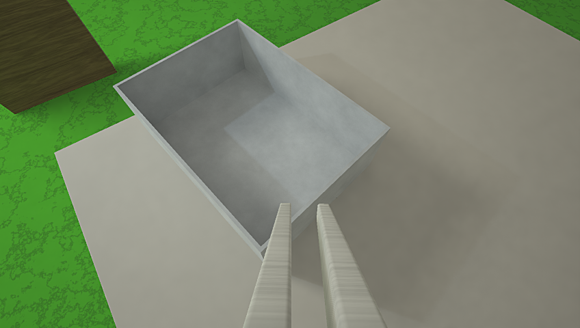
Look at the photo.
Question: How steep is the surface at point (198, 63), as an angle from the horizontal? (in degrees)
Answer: 90°

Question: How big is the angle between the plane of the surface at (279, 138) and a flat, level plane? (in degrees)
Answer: 0°

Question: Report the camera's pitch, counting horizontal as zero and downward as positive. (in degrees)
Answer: 62°

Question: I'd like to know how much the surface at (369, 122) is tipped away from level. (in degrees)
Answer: 90°

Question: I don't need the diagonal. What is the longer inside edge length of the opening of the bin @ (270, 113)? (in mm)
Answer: 337 mm

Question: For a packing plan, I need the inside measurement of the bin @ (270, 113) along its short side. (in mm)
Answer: 238 mm

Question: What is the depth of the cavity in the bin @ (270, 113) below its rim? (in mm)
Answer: 111 mm

